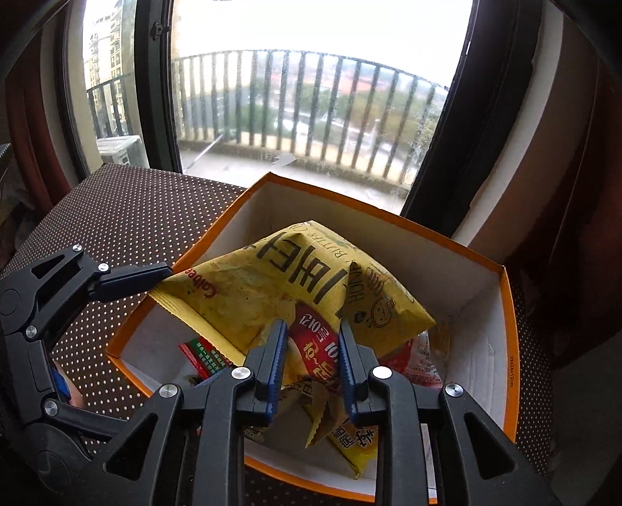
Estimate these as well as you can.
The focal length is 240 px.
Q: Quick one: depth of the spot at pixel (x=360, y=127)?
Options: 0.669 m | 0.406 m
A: 0.406 m
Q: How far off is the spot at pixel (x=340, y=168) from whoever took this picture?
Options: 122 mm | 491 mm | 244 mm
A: 491 mm
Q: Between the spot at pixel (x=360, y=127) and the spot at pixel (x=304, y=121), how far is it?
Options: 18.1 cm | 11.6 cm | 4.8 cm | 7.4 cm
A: 11.6 cm
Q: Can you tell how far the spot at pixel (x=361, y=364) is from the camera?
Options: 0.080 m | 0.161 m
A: 0.080 m
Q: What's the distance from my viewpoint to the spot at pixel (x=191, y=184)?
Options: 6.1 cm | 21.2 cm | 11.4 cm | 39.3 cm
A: 39.3 cm
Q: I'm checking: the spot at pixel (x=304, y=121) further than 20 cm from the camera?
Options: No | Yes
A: Yes
